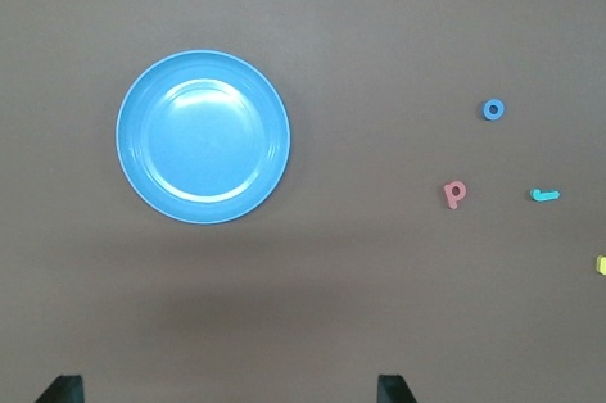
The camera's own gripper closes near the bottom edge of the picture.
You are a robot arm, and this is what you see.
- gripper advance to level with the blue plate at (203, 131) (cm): 43
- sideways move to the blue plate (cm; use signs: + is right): -6
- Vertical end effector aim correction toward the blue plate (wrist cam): up
